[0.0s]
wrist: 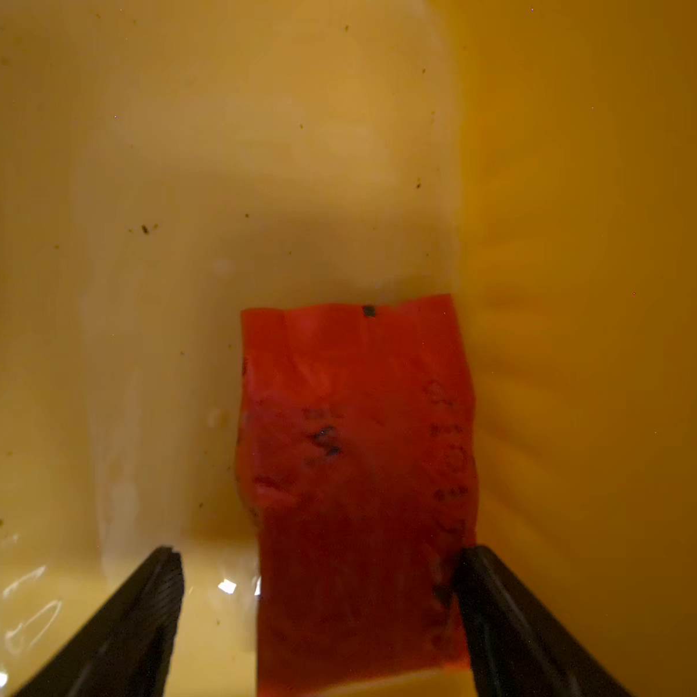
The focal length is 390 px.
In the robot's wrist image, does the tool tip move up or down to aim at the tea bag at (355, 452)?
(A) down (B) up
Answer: B
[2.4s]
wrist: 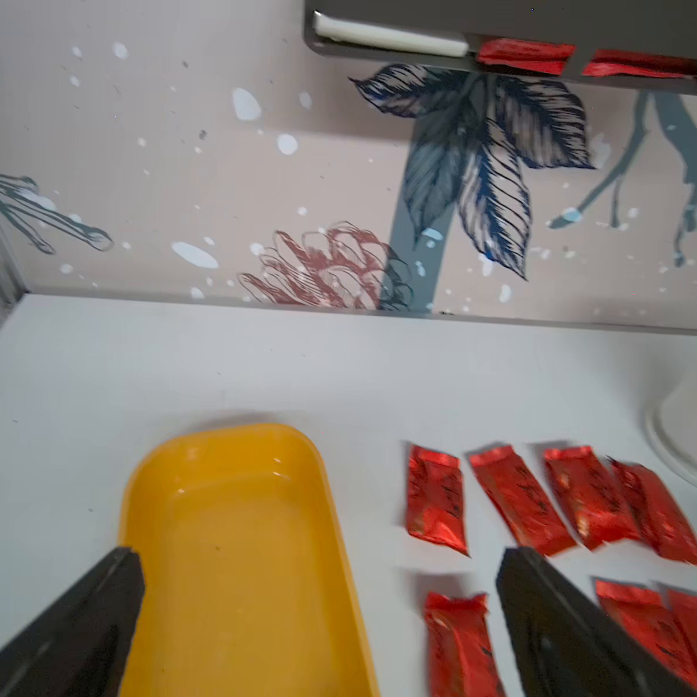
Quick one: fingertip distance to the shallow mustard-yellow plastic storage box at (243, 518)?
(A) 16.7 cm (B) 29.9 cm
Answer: B
